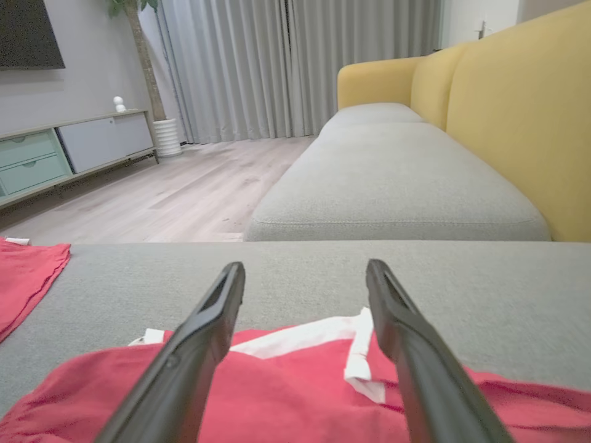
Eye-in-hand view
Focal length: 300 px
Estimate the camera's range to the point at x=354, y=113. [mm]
1921 mm
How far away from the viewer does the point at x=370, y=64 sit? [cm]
249.9 cm
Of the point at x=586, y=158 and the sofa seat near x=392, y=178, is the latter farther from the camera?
Yes
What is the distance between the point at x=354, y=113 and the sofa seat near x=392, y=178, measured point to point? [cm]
142.6 cm
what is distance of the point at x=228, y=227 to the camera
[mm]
1402 mm
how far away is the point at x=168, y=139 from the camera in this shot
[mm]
3152 mm
